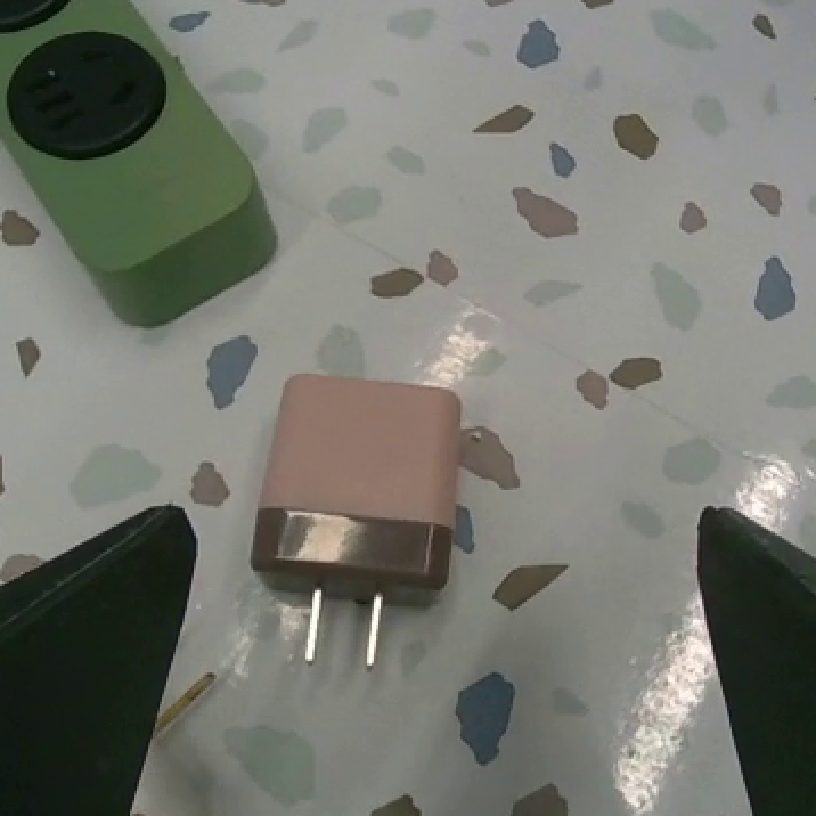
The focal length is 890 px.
Compared with the plug at (356,507), the jaws are further to the right in the image.
Since the green power strip at (153,201) won't move, the plug at (356,507) must go to the left in the image to meet it.
Toward the green power strip at (153,201), the plug at (356,507) must move in the image in this vertical direction: up.
